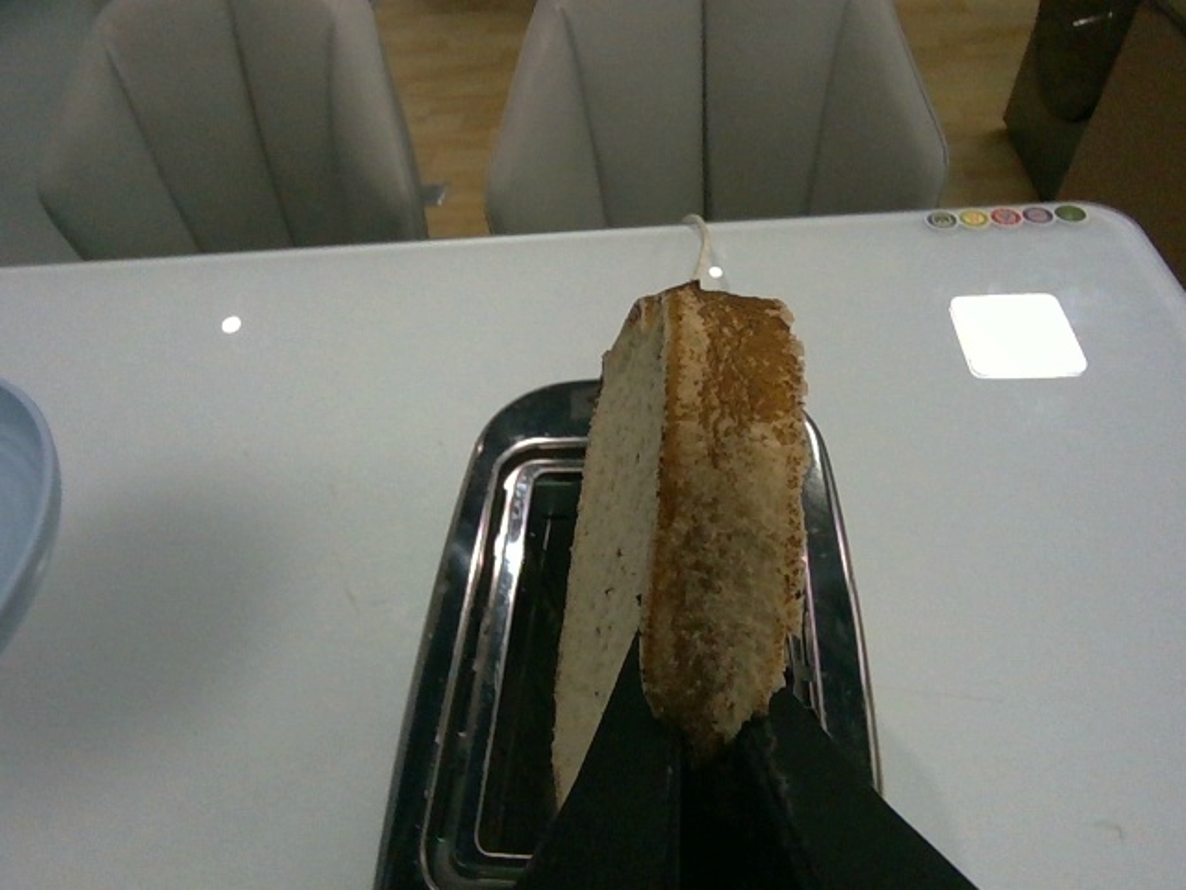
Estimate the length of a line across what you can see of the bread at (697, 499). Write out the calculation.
Physical span ≈ 5.0 cm
Edge pixels: (668, 721), (724, 296)
Span in the image = sqrt((724 - 668)^2 + (721 - 296)^2) = 429 px
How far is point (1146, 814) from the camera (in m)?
0.370
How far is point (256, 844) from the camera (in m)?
0.404
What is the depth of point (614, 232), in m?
0.701
